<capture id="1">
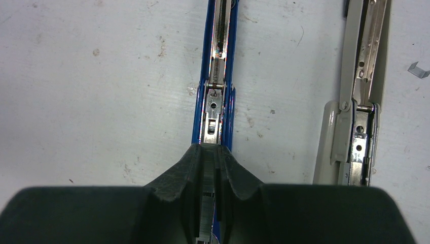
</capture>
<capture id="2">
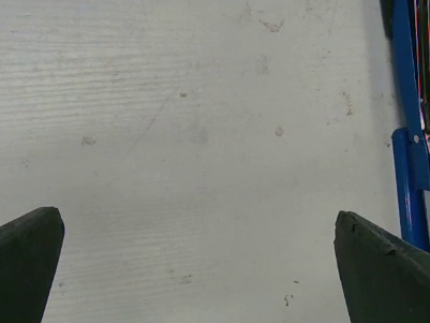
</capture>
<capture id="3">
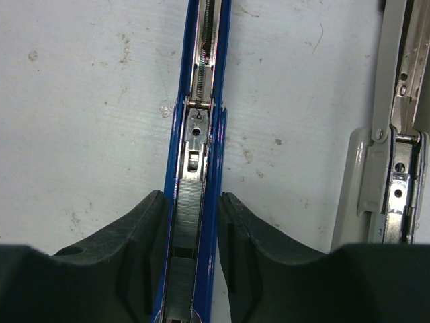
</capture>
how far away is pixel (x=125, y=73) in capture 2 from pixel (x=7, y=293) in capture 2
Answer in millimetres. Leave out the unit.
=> 220
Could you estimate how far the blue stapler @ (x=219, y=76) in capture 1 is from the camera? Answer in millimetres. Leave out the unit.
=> 165
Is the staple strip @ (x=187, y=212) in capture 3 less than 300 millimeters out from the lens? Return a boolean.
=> True
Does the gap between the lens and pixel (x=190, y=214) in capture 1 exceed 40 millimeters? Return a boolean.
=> True
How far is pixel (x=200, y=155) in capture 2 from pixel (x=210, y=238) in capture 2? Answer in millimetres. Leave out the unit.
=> 62
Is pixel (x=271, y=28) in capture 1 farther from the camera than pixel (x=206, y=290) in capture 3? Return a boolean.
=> True
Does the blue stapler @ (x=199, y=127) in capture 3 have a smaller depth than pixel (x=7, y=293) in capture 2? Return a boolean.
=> False
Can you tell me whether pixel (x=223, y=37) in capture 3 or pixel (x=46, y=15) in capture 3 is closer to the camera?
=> pixel (x=223, y=37) in capture 3
